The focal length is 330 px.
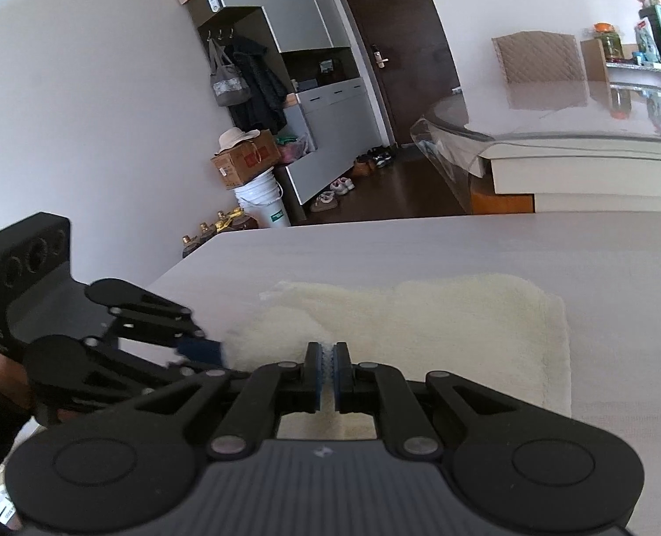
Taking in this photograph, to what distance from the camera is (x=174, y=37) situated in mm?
1679

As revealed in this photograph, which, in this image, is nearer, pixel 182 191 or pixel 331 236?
pixel 331 236

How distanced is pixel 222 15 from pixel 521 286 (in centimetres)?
255.8

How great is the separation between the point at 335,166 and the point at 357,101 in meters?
0.883

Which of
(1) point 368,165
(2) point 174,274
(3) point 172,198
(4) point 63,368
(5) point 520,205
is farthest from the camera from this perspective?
(1) point 368,165

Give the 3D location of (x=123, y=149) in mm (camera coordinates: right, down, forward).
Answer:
(-1220, -714, 1558)

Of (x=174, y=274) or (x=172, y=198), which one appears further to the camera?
(x=172, y=198)

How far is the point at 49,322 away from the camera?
14.4 cm

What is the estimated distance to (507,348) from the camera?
0.185 metres

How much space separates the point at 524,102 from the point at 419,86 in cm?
298.7

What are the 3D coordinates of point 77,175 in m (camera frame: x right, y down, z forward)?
(-1.387, -0.523, 1.343)

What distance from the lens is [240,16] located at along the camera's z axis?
188.9cm

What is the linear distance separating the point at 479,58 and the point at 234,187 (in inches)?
67.05

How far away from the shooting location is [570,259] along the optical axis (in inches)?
9.10

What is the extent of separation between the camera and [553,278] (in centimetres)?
22.2

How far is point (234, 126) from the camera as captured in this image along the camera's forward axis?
219.1 cm

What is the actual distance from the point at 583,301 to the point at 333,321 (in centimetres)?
20.5

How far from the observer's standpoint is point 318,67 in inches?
114.08

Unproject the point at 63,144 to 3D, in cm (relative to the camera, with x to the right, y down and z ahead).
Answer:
(-145.3, -69.0, 123.8)

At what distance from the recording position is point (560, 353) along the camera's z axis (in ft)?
0.537

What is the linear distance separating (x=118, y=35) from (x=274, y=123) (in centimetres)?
136.9

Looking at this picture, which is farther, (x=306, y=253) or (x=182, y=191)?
(x=182, y=191)

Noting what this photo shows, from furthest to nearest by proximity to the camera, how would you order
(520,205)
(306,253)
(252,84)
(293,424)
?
(252,84), (306,253), (520,205), (293,424)
